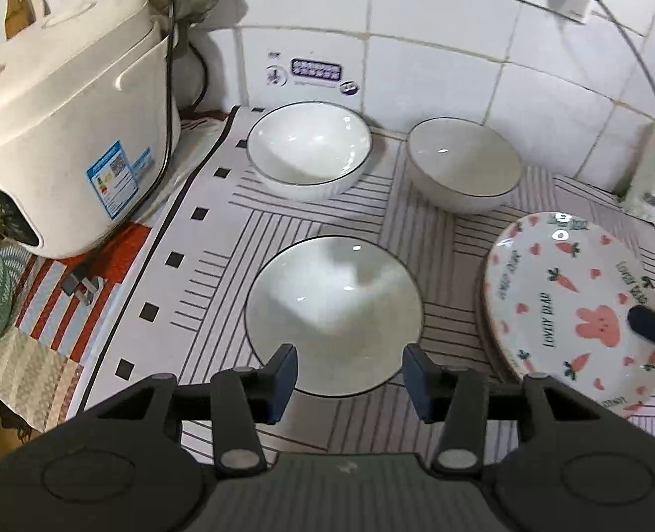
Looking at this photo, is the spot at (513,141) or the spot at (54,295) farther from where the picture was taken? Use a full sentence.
Of the spot at (513,141) and the spot at (54,295), the one with the larger depth is the spot at (513,141).
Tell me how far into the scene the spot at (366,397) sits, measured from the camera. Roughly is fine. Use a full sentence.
The camera sees the spot at (366,397) at a depth of 27 centimetres.
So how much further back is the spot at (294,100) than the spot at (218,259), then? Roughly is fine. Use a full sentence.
The spot at (294,100) is more remote from the camera than the spot at (218,259) by 10 centimetres.
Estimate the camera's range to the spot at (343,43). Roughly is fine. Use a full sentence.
The spot at (343,43) lies at roughly 36 centimetres from the camera.
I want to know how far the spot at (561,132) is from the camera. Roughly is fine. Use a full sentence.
The camera's distance to the spot at (561,132) comes out to 37 centimetres.
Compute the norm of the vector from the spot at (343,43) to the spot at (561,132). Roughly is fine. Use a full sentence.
Going straight from the spot at (343,43) to the spot at (561,132) covers 28 centimetres.
